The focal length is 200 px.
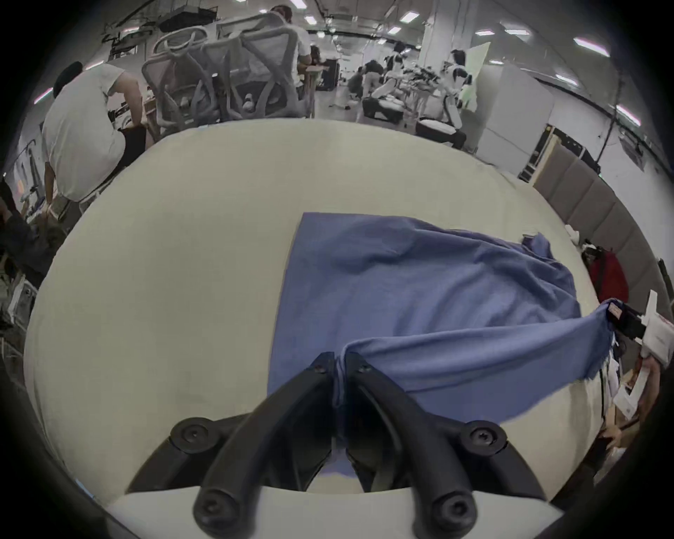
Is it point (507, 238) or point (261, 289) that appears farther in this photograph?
point (507, 238)

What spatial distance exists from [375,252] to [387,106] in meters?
3.567

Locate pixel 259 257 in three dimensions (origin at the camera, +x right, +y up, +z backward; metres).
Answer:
(-0.095, 0.015, -0.232)

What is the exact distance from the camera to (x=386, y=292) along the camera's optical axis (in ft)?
0.646

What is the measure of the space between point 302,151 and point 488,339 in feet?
1.675

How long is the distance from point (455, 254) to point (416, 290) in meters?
0.083

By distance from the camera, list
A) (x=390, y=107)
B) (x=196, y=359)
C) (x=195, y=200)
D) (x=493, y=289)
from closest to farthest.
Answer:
(x=196, y=359) → (x=493, y=289) → (x=195, y=200) → (x=390, y=107)

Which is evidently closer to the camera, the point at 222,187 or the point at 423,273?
the point at 423,273

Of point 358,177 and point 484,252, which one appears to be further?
point 358,177

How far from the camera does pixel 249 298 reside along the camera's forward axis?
20.0 centimetres

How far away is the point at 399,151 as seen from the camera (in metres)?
0.505

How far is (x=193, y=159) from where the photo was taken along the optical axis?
1.324 ft

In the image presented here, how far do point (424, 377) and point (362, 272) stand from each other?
0.122 m

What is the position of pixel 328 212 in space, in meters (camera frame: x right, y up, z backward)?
(-0.013, 0.086, -0.292)

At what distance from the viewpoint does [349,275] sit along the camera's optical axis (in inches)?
8.28

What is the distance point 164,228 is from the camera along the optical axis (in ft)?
0.817

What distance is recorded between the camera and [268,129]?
21.11 inches

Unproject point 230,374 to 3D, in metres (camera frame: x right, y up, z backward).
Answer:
(-0.099, -0.097, -0.152)

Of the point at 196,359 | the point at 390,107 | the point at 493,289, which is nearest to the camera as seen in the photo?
the point at 196,359

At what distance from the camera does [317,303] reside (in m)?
0.191

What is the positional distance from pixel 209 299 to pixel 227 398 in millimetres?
109

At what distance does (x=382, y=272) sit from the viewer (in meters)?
0.211

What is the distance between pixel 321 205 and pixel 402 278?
0.566 feet
